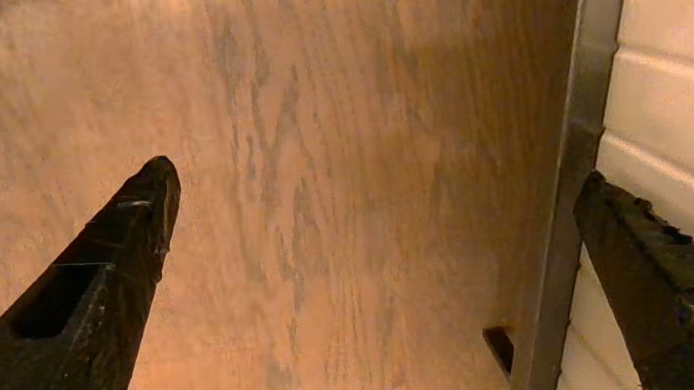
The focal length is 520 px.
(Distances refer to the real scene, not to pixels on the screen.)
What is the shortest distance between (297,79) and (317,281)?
0.18m

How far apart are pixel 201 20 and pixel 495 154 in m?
0.26

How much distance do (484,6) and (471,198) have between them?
159mm

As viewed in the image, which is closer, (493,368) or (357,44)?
(357,44)

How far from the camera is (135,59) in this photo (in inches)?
14.66

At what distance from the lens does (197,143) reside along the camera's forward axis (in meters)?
0.40

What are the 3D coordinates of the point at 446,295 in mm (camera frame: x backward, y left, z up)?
(-499, -95, -96)

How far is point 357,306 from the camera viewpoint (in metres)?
0.49

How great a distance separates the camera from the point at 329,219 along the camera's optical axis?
0.45 meters

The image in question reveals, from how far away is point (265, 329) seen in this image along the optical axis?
1.581ft

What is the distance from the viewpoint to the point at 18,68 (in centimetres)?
36.1

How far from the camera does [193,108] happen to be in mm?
393

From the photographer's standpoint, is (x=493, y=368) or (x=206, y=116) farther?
(x=493, y=368)

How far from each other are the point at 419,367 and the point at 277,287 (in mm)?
178

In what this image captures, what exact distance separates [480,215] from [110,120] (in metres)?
0.32

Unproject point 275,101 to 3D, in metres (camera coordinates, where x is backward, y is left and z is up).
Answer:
(-0.402, 0.055, 0.071)

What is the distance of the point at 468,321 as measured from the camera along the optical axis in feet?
1.69

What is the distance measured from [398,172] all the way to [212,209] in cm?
15.8

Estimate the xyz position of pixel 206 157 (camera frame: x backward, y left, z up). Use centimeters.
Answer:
(-40.9, 11.1, 3.0)

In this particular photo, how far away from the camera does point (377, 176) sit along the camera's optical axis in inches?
17.31
